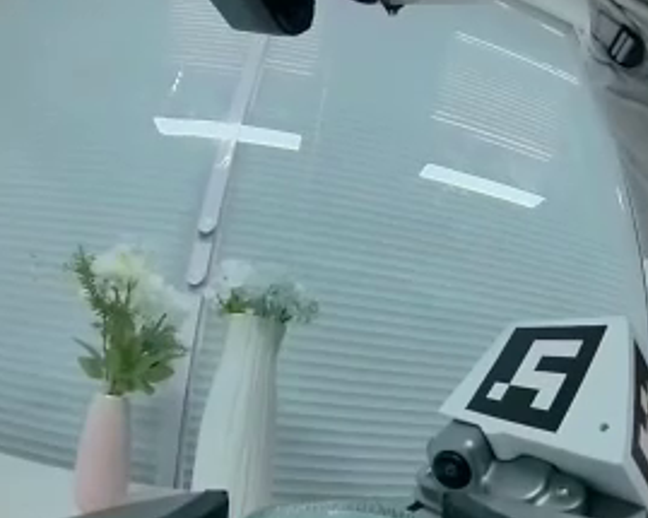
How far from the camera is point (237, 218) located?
26.36 inches

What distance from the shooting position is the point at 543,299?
709mm

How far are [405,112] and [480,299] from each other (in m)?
0.469

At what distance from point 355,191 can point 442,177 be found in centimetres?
20.8

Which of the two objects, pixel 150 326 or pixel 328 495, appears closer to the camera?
pixel 150 326

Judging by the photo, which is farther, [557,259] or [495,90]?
[495,90]

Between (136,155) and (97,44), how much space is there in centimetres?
39.3

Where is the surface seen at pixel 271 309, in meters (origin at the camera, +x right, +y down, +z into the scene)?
(-0.058, 0.055, 0.393)

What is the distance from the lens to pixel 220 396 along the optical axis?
0.375 metres

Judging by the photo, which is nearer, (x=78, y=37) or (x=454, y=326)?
(x=454, y=326)

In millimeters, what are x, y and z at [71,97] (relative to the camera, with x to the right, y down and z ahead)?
(-561, -381, 719)

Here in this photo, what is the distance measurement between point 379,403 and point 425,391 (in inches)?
3.48

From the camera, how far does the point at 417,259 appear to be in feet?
2.287

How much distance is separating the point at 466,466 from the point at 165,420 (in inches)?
20.28

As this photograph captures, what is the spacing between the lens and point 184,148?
2.321ft

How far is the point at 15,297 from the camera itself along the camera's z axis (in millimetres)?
550

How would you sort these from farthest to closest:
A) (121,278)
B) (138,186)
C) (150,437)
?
(138,186)
(150,437)
(121,278)

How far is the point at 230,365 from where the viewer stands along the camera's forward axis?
386mm

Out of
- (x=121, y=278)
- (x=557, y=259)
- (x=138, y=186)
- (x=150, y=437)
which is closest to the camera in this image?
(x=121, y=278)

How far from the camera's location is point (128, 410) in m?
0.349

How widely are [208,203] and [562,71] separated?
1.205 m

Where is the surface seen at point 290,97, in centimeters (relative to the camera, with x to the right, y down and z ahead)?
(-7.5, -36.0, 79.6)

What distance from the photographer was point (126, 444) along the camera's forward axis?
1.096ft
